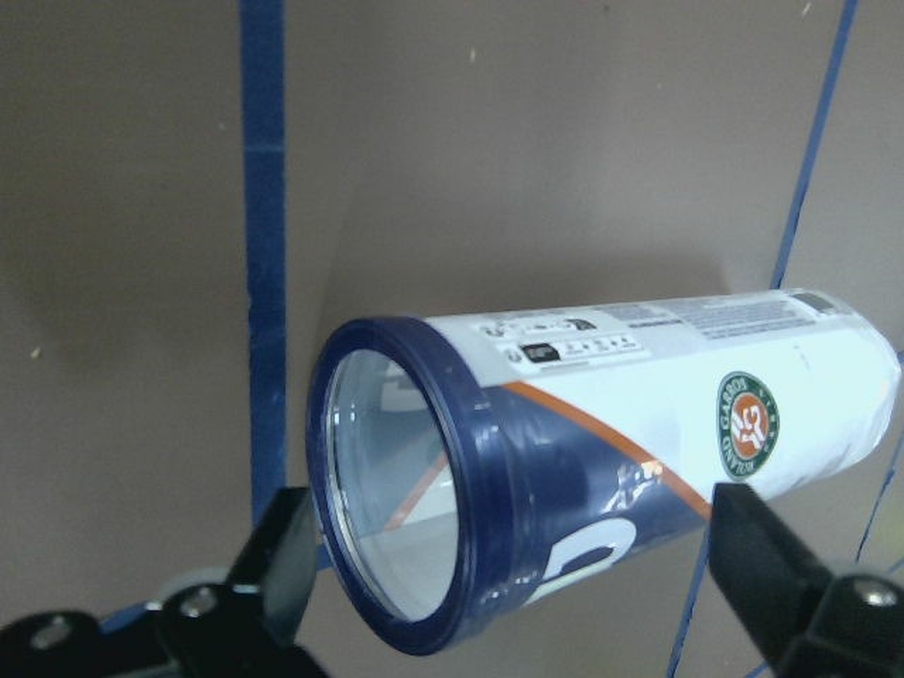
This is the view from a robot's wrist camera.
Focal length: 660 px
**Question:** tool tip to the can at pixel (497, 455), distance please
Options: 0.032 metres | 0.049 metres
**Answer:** 0.032 metres

